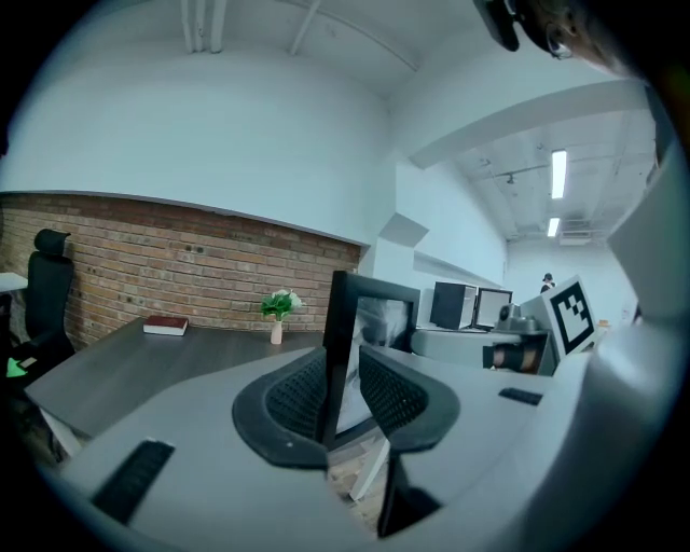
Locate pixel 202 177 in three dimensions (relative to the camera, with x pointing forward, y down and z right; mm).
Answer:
(628, -487, -735)

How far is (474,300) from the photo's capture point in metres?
1.57

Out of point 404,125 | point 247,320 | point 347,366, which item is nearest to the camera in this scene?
point 347,366

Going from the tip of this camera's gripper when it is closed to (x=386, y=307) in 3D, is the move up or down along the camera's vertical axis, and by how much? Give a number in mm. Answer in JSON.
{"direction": "up", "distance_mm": 23}

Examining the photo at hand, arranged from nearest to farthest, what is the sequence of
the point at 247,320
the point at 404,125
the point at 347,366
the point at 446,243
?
the point at 347,366 → the point at 247,320 → the point at 404,125 → the point at 446,243

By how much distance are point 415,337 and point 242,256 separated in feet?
3.31

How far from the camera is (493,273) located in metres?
2.82

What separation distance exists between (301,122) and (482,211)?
11.159ft

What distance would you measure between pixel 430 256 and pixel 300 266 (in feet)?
4.14

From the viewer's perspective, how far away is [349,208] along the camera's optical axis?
107.5 centimetres

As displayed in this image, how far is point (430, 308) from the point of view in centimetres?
172.8

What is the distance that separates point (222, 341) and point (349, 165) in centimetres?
135.8

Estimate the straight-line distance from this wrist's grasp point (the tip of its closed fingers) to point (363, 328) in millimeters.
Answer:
14

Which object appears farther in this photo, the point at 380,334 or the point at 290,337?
the point at 290,337

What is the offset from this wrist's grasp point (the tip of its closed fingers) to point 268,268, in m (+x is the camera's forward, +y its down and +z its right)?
(0.851, -0.059, -0.462)

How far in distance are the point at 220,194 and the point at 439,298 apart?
2049 mm

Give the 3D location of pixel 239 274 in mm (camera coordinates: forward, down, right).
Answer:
(876, 27, -607)

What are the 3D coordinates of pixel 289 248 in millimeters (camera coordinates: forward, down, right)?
(1021, -138, -340)

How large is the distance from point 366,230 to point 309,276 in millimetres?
515

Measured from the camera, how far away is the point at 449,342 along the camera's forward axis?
118 mm

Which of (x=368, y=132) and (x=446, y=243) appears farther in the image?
(x=446, y=243)

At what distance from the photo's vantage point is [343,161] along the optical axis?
1035 millimetres

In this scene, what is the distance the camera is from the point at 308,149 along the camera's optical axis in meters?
0.91

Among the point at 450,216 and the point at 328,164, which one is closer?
the point at 328,164

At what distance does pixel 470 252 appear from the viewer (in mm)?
2090

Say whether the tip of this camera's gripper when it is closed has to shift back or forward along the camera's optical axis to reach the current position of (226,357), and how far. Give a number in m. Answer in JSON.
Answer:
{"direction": "forward", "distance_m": 0.456}

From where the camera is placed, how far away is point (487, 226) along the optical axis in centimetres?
263.5
